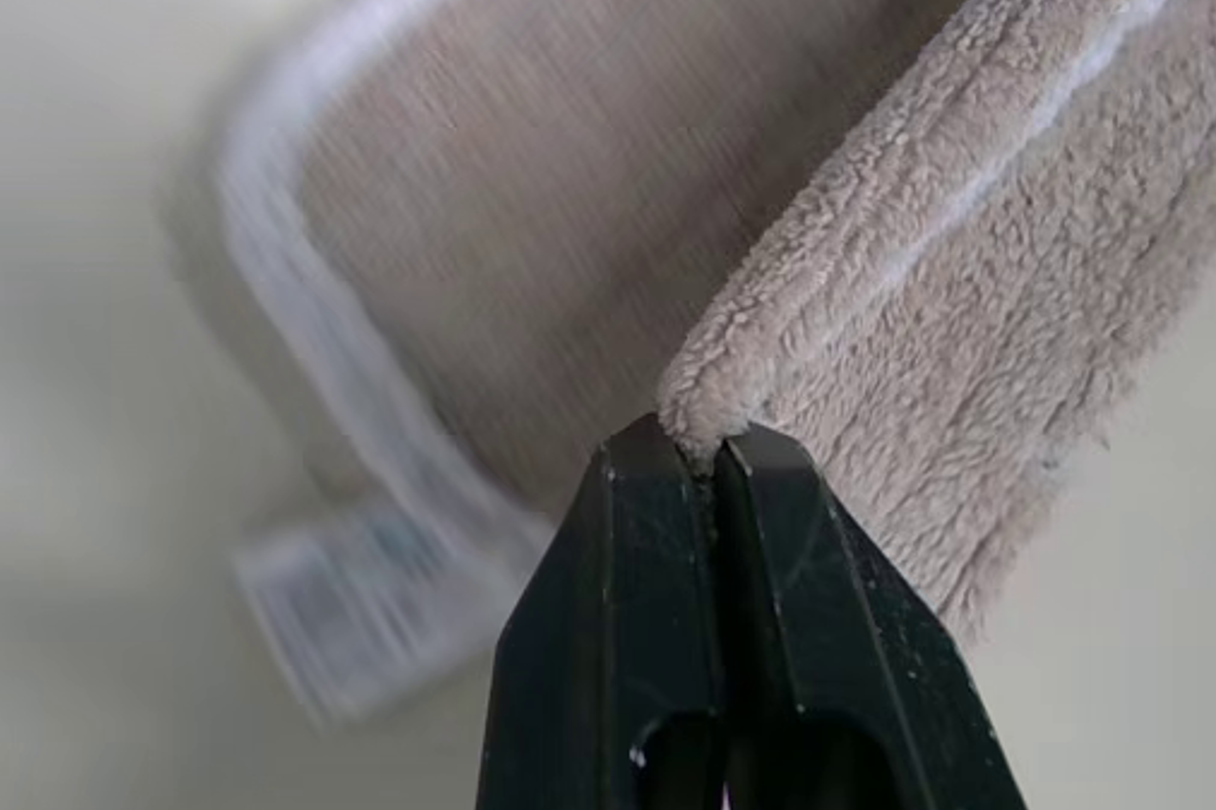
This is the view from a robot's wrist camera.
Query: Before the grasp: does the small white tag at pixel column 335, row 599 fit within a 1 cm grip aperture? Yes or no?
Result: no
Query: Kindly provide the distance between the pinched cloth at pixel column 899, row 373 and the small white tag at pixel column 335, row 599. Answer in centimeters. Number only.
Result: 7.8
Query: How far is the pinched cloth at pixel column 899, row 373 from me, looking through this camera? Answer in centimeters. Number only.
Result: 11.3
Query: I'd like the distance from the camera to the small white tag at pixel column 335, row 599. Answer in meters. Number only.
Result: 0.126
